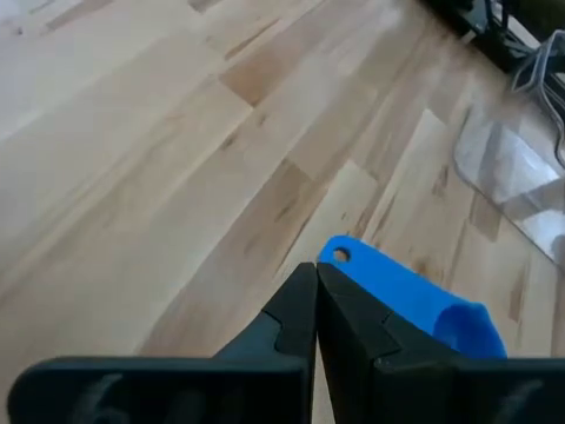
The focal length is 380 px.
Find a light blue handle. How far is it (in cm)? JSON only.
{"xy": [452, 318], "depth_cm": 23.1}
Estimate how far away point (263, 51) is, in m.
0.347
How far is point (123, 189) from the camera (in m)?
0.240
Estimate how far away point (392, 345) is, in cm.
6.2
